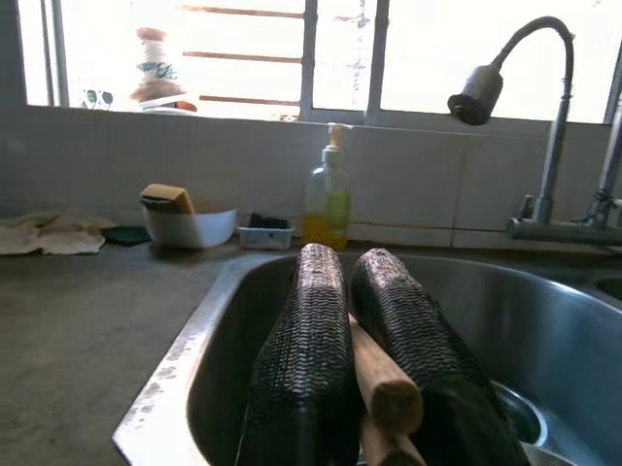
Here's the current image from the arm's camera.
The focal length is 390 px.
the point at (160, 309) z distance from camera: 35.8 centimeters
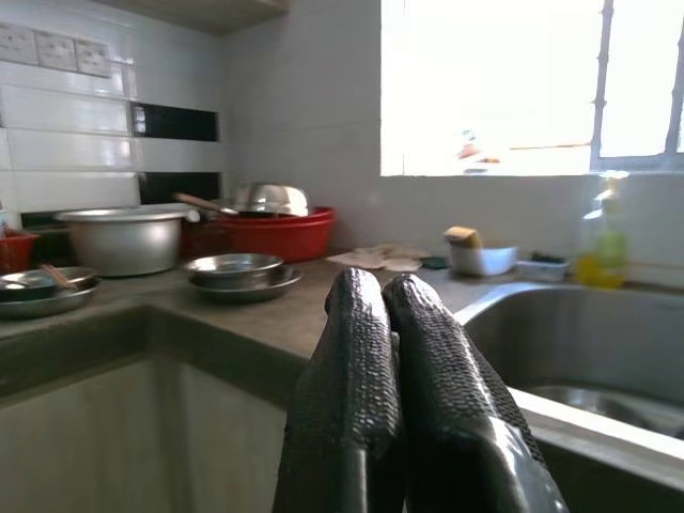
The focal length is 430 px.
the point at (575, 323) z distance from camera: 73.5 centimeters
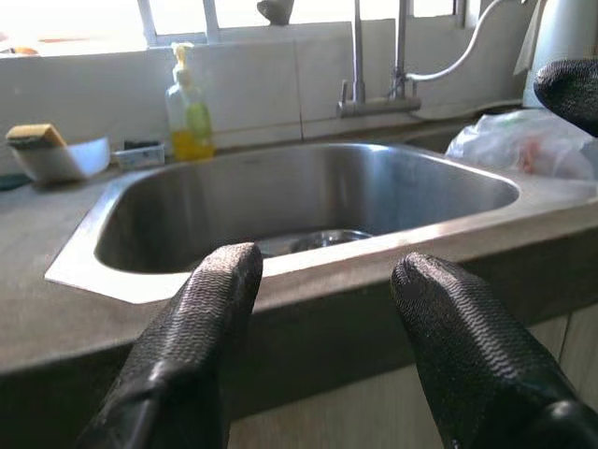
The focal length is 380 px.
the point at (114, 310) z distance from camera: 22.4 centimeters
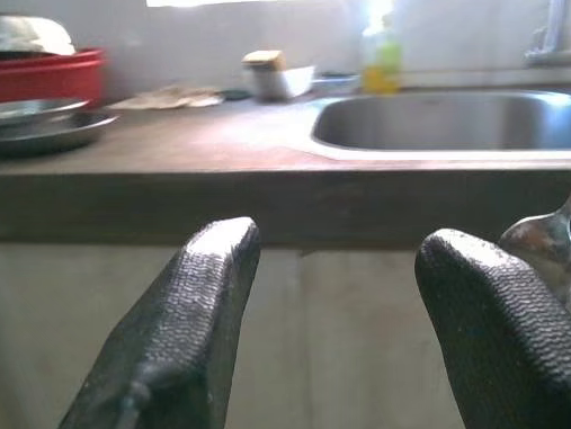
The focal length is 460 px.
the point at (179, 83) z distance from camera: 100.7 centimeters
